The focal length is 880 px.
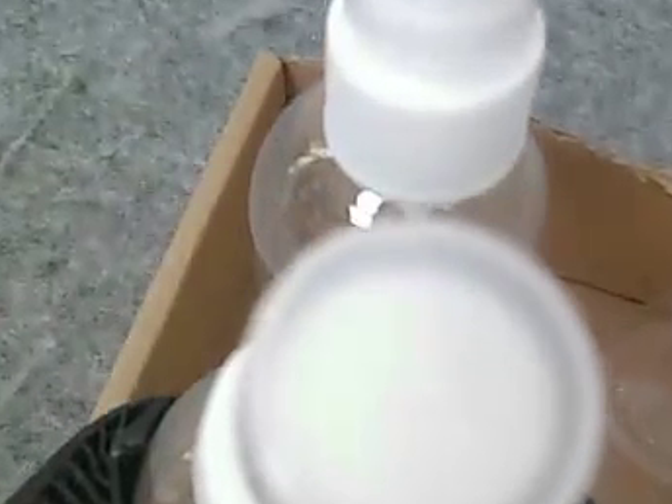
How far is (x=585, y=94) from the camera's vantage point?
342mm

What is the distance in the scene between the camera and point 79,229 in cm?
28.0

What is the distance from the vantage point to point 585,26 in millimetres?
355

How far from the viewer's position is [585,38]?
35.3cm

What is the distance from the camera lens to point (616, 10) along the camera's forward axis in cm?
35.6
